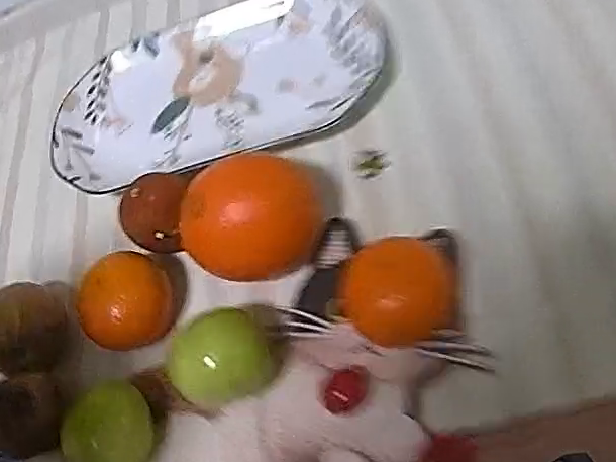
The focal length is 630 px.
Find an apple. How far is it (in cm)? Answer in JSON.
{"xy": [220, 360], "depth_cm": 34.7}
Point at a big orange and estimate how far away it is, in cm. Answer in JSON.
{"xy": [399, 291], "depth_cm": 33.2}
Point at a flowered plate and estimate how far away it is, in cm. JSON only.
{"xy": [265, 73], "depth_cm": 47.5}
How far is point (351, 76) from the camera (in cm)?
44.3
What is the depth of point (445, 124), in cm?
41.6
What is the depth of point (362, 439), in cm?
34.4
